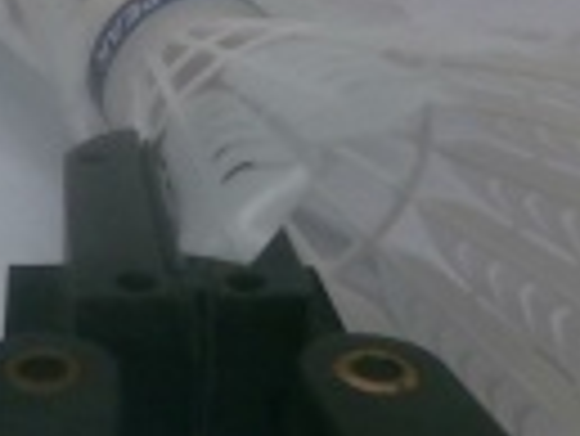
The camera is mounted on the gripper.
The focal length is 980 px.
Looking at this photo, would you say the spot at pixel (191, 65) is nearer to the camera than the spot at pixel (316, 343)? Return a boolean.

False

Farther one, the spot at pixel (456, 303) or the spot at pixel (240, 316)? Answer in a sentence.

The spot at pixel (456, 303) sits farther back.

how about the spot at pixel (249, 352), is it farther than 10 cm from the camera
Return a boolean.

False

